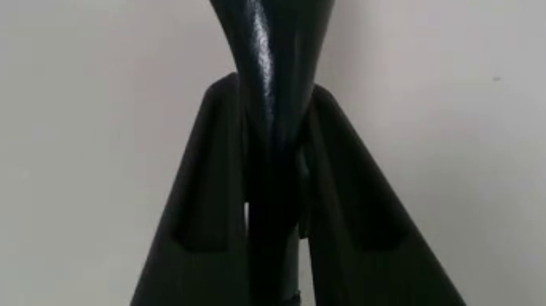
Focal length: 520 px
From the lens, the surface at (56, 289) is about 0.159 meters away.
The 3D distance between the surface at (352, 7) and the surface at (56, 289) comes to 0.138 meters.
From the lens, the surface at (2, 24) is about 0.171 meters away.
